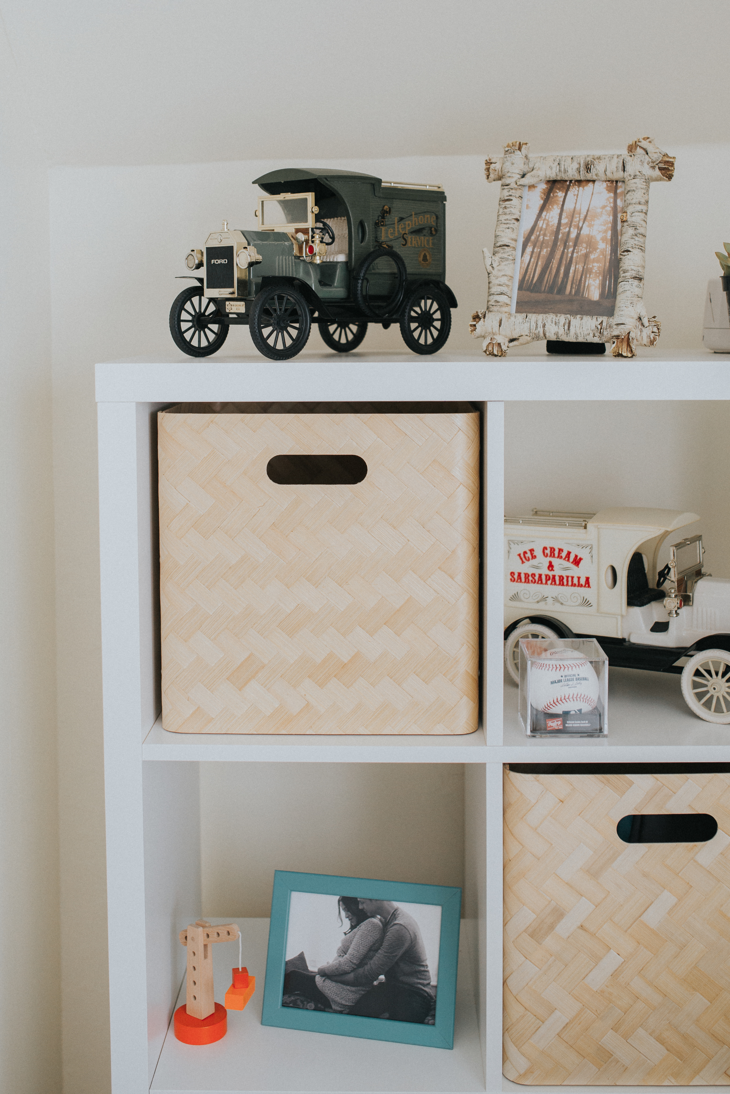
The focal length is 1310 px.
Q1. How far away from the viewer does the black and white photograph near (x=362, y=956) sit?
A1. That's 144.8 centimetres.

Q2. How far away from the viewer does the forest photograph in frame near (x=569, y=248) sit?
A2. That's 134.7 centimetres.

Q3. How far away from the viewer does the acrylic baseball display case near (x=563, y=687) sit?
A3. That's 129.7 centimetres.

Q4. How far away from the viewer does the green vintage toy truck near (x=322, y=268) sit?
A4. That's 133.0 centimetres.

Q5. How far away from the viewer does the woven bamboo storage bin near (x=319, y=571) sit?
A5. That's 128.2 centimetres.

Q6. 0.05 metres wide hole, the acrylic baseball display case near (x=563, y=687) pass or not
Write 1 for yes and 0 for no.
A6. 0

